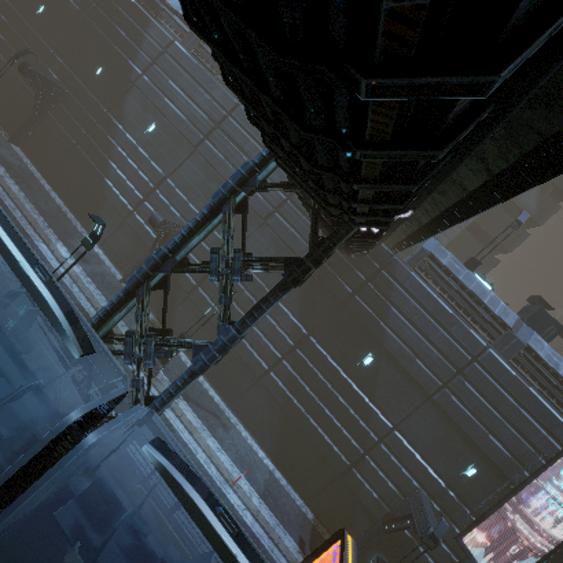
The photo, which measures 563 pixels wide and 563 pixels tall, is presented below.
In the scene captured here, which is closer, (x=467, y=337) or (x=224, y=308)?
(x=224, y=308)

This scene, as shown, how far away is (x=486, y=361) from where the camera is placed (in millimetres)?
22502

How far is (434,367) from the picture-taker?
22.8 metres

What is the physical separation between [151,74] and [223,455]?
69.8 ft

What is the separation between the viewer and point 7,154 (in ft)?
78.9

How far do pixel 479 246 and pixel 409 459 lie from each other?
19.4 m

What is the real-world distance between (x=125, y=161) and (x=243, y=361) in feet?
44.7

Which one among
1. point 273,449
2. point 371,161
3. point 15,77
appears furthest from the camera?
point 15,77

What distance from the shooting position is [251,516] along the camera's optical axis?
19.1 metres

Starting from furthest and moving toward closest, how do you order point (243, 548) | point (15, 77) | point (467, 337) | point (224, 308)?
point (15, 77) → point (467, 337) → point (224, 308) → point (243, 548)

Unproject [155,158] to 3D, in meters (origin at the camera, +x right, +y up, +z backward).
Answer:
(-7.57, 7.43, -24.99)

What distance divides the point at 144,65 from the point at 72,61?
17.6 ft

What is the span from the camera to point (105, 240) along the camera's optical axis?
2562 cm

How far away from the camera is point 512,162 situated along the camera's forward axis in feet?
19.7

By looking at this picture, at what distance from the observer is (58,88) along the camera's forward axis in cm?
2466

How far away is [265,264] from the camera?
11.3 metres

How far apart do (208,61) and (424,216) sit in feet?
62.7

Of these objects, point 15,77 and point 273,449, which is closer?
point 273,449

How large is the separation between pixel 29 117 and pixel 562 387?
32519mm

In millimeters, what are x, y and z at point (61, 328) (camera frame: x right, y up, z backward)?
(-4062, -836, -7856)

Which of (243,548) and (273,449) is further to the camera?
(273,449)

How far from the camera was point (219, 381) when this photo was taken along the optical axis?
2462cm

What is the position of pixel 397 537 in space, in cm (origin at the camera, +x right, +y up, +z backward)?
(532, -1192, -2325)
